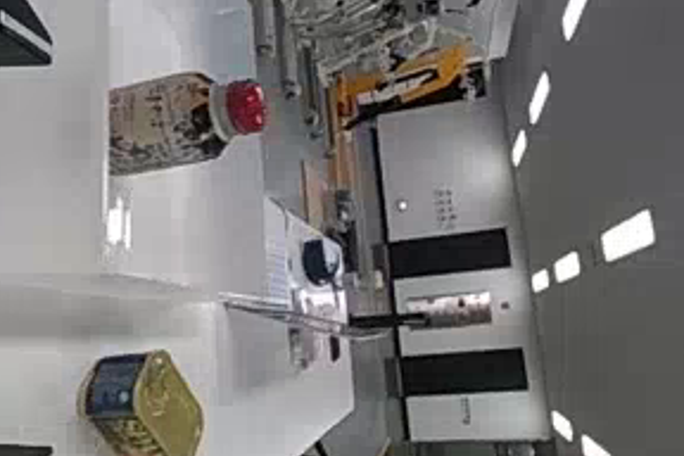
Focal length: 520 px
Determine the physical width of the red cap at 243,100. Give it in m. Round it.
about 0.03 metres
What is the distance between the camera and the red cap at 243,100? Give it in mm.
about 361 millimetres
